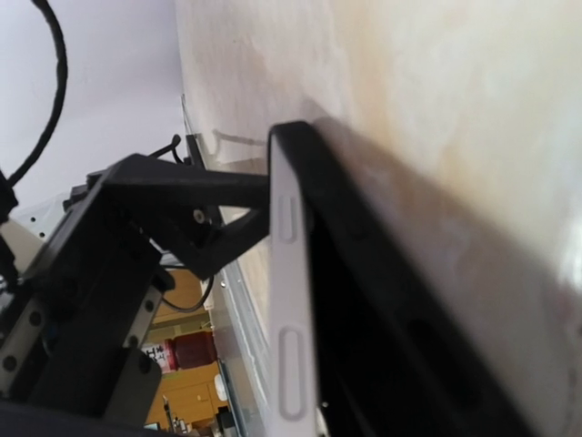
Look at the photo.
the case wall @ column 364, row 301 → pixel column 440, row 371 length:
22 mm
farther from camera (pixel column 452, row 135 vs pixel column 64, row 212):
pixel column 64, row 212
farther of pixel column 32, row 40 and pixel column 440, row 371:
pixel column 32, row 40
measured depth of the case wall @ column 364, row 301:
90 mm
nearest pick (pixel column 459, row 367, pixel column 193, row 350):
pixel column 459, row 367
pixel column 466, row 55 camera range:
67 mm
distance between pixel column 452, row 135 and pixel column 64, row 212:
464 mm
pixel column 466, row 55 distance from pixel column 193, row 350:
979 mm
